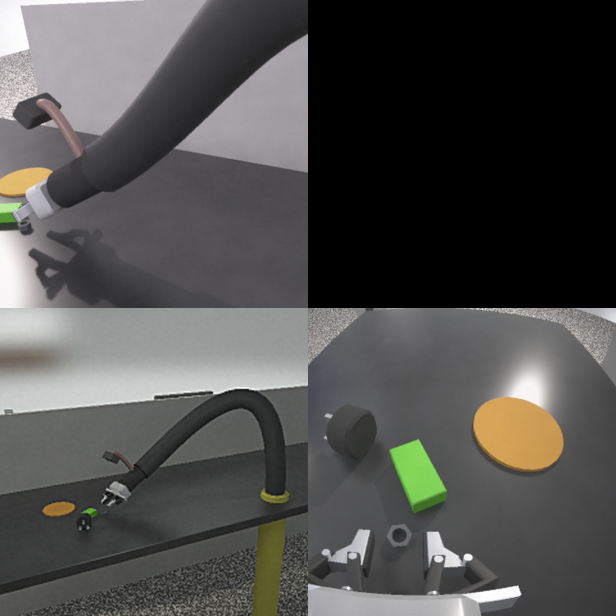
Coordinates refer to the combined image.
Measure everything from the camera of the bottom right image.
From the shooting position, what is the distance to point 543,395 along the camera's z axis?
0.849 feet

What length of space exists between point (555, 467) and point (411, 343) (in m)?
0.290

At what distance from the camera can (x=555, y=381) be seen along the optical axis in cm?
28.1

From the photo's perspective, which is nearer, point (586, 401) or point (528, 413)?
point (528, 413)

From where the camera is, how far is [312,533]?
5.40 inches

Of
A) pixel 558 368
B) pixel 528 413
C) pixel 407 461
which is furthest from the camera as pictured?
pixel 558 368

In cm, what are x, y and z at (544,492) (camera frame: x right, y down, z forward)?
(7.3, 2.7, 18.2)

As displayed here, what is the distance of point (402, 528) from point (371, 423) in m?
0.095

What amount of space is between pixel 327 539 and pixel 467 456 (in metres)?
0.138

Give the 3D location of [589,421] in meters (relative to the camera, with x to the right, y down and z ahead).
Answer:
(0.166, -0.046, 0.241)

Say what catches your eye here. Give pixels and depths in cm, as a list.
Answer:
- charger (351, 431): 15.1 cm
- coaster (517, 434): 21.0 cm
- block (418, 475): 15.9 cm
- nut (395, 531): 14.7 cm

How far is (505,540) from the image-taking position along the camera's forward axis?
6.14 inches

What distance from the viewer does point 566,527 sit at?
16.4 centimetres

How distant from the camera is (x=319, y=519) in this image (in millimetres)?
145

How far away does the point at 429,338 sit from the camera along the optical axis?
1.086ft

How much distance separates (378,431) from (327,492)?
8.0 centimetres

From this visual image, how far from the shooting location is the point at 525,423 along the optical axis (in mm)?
221

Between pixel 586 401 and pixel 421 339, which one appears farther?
pixel 421 339
